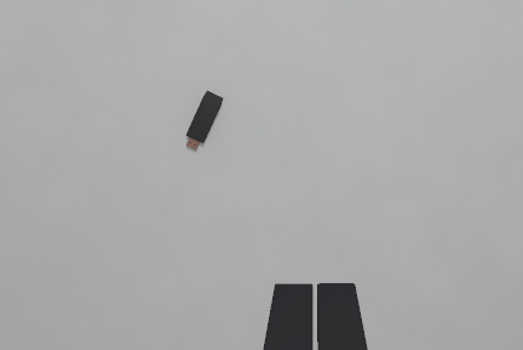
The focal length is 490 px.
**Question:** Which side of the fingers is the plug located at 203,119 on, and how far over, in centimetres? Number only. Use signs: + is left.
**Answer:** 8.0

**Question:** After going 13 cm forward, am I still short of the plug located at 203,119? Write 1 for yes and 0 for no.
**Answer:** 1

